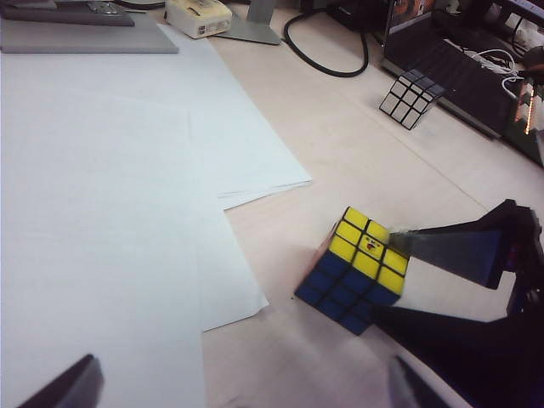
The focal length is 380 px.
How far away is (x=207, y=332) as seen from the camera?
0.248 metres

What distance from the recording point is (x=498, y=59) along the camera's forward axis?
1.046m

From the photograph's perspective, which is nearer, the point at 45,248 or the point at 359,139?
the point at 45,248

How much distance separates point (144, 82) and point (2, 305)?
264 millimetres

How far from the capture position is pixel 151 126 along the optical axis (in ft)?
1.186

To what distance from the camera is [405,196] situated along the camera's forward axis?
442 millimetres

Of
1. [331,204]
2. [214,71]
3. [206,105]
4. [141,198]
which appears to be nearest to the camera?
[141,198]

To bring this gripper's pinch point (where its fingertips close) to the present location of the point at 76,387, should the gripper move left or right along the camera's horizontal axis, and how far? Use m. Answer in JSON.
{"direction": "left", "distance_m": 0.033}

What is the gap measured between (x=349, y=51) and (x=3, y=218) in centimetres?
61.4

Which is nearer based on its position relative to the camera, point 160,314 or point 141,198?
point 160,314

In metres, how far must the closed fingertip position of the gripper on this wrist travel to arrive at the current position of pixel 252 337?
0.170

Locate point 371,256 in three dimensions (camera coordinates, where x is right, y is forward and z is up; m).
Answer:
(0.064, 0.265, -0.035)

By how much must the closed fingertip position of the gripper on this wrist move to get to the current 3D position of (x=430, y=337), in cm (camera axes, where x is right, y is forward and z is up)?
(8.8, 10.6, -3.1)

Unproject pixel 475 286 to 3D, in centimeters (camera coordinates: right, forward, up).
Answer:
(19.2, 37.9, -7.9)

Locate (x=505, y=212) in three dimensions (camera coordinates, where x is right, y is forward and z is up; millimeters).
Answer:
(148, 255, -5)

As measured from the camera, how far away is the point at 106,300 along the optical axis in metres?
0.238

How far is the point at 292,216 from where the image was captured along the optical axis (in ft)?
1.150

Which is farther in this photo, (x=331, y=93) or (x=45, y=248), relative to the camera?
(x=331, y=93)

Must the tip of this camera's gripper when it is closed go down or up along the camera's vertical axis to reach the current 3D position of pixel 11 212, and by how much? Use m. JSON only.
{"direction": "up", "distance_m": 0.033}

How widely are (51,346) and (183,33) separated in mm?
424

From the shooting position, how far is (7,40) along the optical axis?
363 millimetres

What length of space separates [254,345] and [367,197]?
219mm

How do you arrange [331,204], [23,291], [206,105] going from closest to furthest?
[23,291] < [331,204] < [206,105]

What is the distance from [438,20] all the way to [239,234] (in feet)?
3.551

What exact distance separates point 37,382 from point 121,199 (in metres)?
0.135

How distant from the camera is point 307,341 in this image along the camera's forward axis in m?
0.271

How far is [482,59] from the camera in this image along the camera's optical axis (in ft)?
3.187
